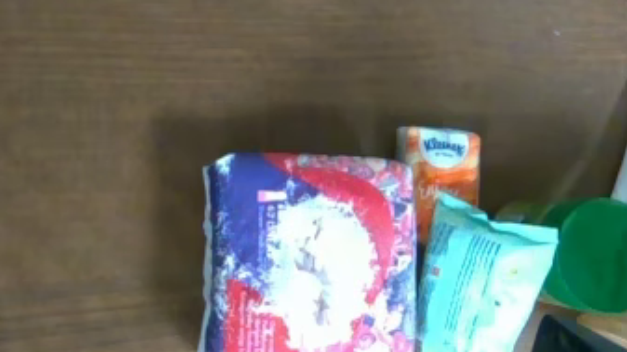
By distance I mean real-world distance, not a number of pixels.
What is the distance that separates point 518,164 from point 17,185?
346 mm

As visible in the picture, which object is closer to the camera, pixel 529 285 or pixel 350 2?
pixel 529 285

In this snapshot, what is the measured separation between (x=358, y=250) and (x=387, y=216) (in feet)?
0.092

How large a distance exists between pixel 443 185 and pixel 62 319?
261mm

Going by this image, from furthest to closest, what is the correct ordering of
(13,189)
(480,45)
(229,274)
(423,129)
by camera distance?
1. (480,45)
2. (423,129)
3. (13,189)
4. (229,274)

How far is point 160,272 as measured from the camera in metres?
0.388

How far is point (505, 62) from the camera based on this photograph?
1.506ft

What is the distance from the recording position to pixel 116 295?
1.246ft

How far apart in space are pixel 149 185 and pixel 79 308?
0.090 metres

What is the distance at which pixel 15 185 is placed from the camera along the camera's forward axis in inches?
14.48

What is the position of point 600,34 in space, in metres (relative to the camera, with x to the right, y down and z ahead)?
(0.215, -0.108, 0.480)

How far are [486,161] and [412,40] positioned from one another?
0.101 m

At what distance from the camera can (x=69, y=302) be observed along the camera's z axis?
0.372 meters

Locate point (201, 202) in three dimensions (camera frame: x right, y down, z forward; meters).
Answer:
(-0.075, 0.017, 0.397)

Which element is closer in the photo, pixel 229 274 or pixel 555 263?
pixel 229 274

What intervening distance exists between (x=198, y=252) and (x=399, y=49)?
201 millimetres

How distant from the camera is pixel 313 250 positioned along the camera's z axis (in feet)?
1.151

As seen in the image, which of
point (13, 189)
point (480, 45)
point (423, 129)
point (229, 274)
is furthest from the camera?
point (480, 45)

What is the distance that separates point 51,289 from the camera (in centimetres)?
37.0

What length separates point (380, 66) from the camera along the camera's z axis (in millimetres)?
435

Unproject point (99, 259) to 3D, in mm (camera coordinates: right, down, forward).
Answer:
(-138, 54, 379)

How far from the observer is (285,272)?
0.347 m

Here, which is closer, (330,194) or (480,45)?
(330,194)
